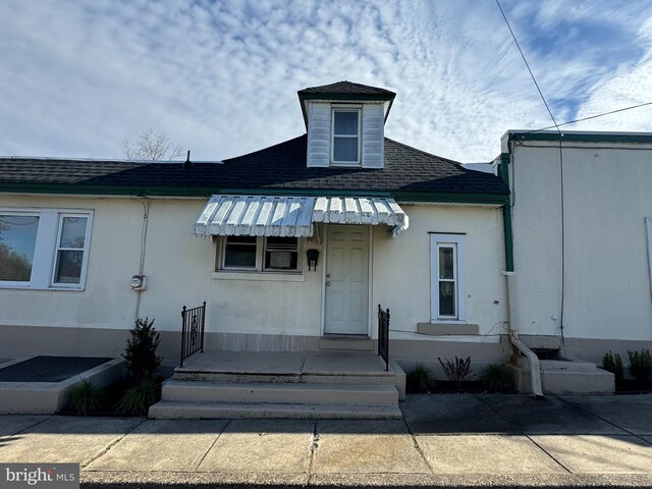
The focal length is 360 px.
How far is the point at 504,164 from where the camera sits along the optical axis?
24.5 feet

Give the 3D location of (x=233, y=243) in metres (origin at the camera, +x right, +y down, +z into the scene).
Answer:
(-1.86, -0.01, 7.23)

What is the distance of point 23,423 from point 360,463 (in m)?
4.37

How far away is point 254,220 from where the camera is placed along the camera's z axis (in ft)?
20.2

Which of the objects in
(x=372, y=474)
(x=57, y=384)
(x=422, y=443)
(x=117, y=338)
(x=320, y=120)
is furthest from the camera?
(x=320, y=120)

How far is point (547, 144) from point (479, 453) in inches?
254

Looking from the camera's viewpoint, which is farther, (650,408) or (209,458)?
(650,408)

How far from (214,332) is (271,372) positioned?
191 cm

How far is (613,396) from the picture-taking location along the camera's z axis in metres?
5.91

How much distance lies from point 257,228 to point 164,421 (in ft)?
10.1

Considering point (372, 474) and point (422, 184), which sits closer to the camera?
point (372, 474)

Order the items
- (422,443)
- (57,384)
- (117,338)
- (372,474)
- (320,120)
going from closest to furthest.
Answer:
(372,474)
(422,443)
(57,384)
(117,338)
(320,120)

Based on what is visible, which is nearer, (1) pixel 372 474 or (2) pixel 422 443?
(1) pixel 372 474

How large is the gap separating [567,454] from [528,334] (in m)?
3.43

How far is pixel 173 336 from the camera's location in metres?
6.77

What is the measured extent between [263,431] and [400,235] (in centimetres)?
424

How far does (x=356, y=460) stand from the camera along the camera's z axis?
12.4ft

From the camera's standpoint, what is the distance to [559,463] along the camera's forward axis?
375 centimetres

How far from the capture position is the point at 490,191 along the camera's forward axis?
22.6 feet

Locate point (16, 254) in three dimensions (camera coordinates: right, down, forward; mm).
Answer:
(-6231, 195, 7227)

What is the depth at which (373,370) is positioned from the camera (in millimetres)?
5617

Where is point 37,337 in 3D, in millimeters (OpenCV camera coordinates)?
(-5512, 1779, 6844)

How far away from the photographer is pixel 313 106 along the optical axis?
811cm
